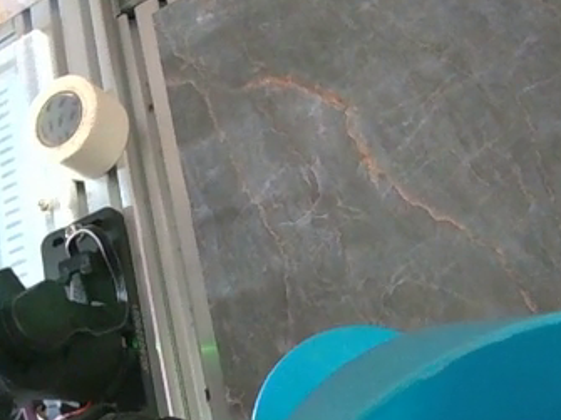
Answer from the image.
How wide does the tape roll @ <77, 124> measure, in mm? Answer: around 73 millimetres
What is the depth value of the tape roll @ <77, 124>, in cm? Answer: around 45.2 centimetres
